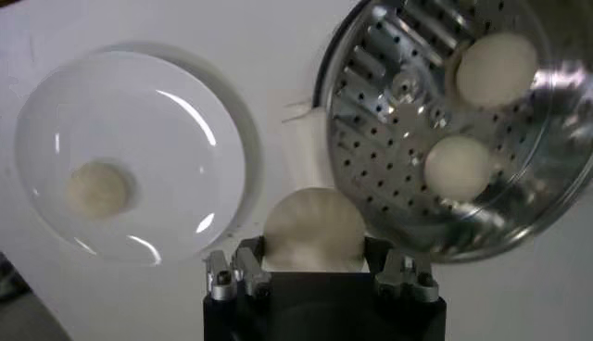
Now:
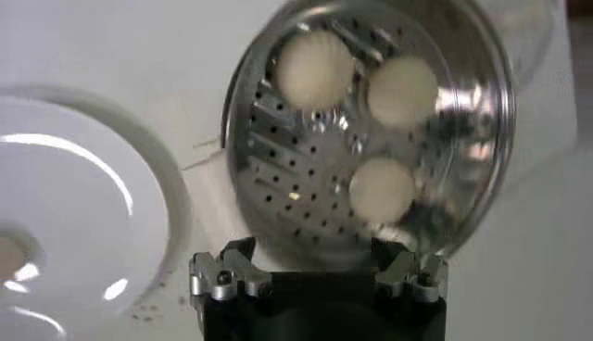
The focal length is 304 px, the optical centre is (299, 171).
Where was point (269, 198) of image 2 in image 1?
[347, 163]
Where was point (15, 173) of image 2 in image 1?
[125, 119]
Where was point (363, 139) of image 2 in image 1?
[446, 115]
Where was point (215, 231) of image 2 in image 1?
[301, 182]
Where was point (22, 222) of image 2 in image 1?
[127, 162]
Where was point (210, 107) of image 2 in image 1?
[293, 75]
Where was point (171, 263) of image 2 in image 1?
[241, 216]
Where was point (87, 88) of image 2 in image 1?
[189, 48]
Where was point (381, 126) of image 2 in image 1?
[465, 104]
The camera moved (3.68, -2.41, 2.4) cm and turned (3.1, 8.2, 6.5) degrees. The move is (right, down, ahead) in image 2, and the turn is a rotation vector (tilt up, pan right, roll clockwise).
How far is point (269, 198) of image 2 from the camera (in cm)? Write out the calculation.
Same point in image 1: (347, 163)
Lens distortion: small
Without the rotation = (347, 163) rotated by (-3.1, -8.2, -6.5) degrees = (303, 177)
Parallax in x = 303 - 269 = 34 px
Pixels from centre = 303 - 299 = 4 px
Depth = (focal length * move right - pixels from centre * move ahead) / parallax = (304 * 3.68 - 4 * 2.4) / 34 = (1118.72 - 9.6) / 34 = 1109.12 / 34 = 32.6 cm
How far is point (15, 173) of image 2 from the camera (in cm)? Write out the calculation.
Same point in image 1: (125, 119)
Lens distortion: small
Without the rotation = (125, 119) rotated by (-3.1, -8.2, -6.5) degrees = (59, 156)
Parallax in x = 59 - 15 = 44 px
Pixels from centre = 59 - 299 = -240 px
Depth = (focal length * move right - pixels from centre * move ahead) / parallax = (304 * 3.68 - (-240) * 2.4) / 44 = (1118.72 - (-576)) / 44 = 1694.72 / 44 = 38.5 cm
